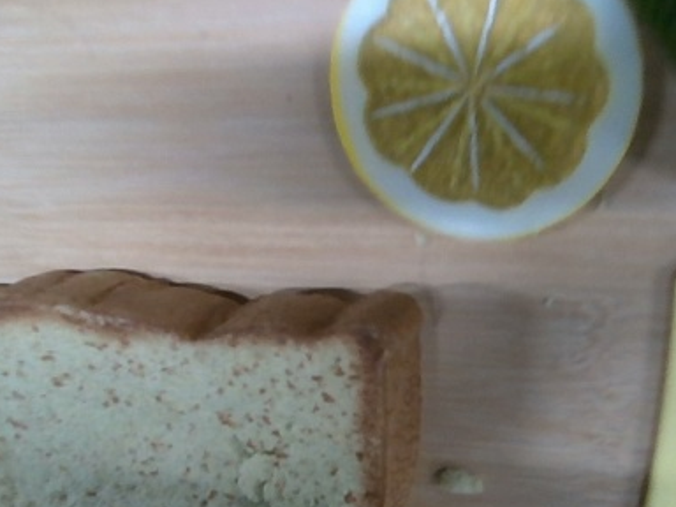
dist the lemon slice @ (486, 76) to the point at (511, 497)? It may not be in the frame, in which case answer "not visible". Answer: About 0.098 meters.
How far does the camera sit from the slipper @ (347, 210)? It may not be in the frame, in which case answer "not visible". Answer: not visible
